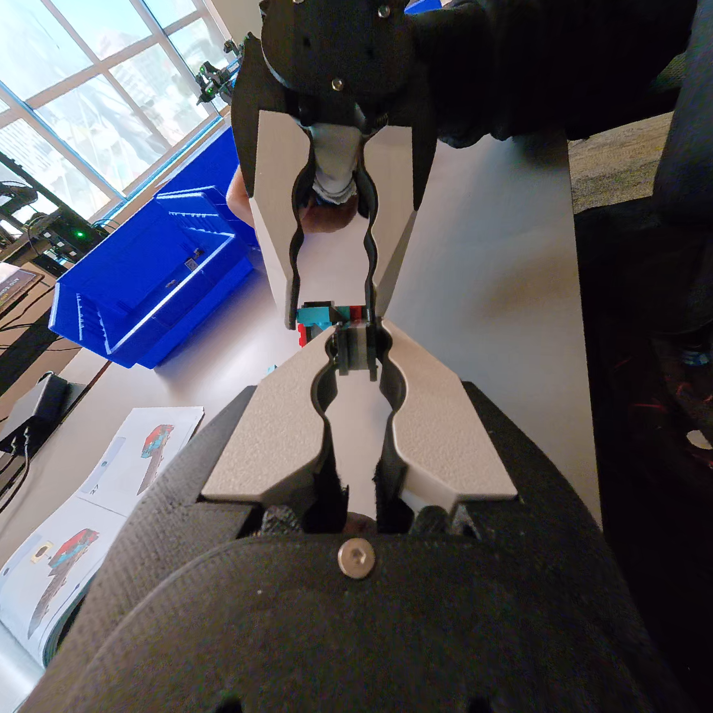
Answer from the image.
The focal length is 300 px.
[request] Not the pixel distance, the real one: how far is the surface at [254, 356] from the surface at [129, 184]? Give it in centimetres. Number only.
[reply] 314.9
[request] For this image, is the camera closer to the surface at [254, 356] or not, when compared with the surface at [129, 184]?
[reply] Yes
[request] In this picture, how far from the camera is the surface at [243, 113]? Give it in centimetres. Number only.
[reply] 13.8
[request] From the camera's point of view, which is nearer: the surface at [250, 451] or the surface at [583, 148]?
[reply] surface at [250, 451]
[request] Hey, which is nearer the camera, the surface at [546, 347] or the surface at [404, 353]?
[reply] surface at [404, 353]
